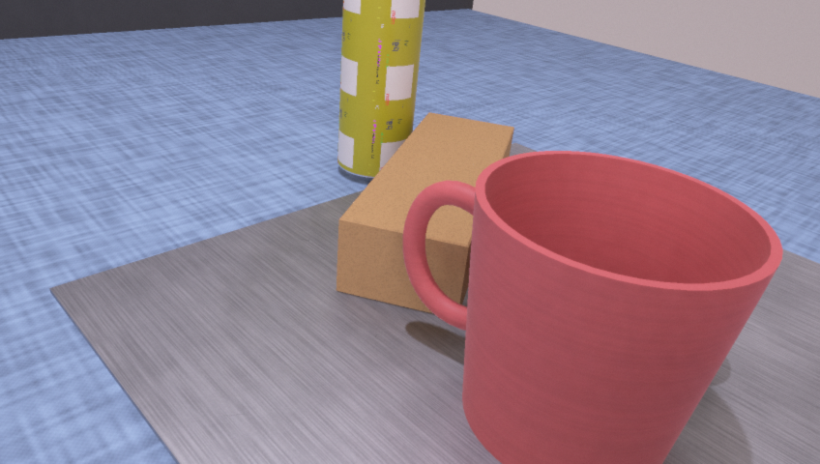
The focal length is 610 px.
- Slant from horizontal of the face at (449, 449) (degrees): 0
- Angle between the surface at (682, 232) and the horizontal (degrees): 85
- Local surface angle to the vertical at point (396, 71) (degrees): 0
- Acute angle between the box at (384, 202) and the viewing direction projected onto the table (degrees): 12
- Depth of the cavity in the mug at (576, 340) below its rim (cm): 9.0
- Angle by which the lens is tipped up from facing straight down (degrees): 61
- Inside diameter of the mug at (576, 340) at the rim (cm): 9.3
